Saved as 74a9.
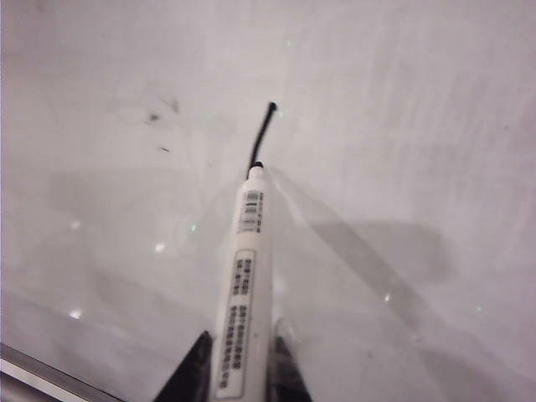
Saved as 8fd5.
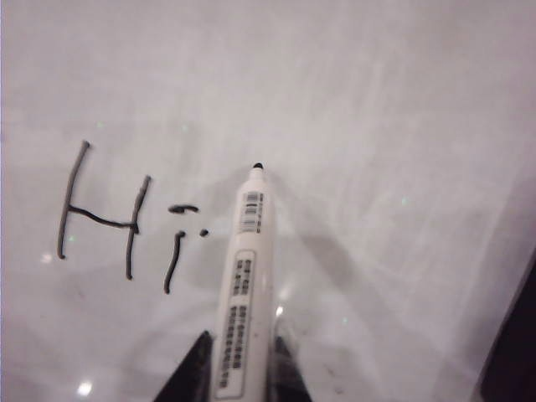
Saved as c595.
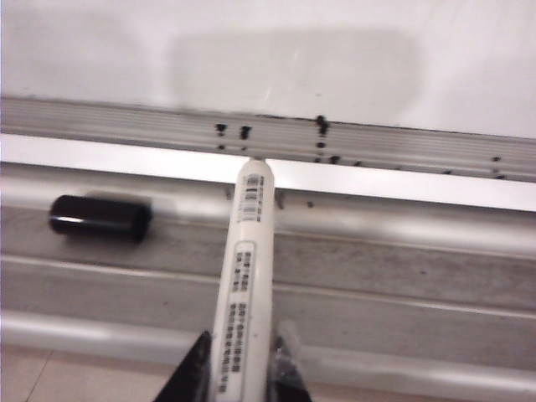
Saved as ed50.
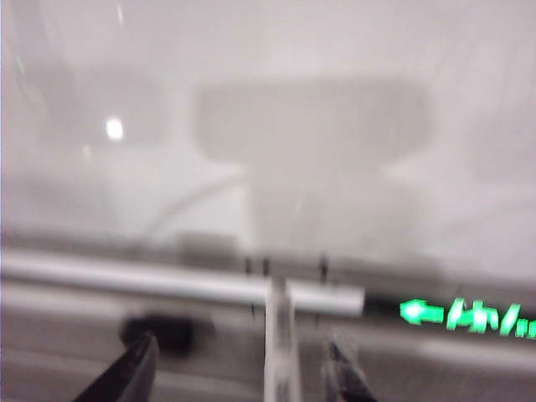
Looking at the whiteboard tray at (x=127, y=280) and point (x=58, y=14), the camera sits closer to point (x=58, y=14).
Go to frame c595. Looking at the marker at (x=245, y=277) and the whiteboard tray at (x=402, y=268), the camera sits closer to the marker.
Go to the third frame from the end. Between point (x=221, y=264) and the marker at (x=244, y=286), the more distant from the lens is point (x=221, y=264).
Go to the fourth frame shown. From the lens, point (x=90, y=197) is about 18.7 cm away.
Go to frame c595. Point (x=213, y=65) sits 13.4 cm from the camera.
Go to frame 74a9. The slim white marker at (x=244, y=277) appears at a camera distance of 11.0 cm.
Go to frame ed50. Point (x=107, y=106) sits 15.1 cm from the camera.
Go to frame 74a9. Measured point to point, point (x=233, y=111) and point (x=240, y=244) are 8.1 cm apart.
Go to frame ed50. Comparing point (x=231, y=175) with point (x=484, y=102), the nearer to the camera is point (x=484, y=102).
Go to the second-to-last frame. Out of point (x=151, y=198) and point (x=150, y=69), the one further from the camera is point (x=151, y=198).
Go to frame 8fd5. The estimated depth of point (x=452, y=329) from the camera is 20.0 cm.
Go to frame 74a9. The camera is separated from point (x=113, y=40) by 18.9 cm.
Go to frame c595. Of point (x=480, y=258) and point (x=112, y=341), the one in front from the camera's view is point (x=112, y=341).
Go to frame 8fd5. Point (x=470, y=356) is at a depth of 20.3 cm.
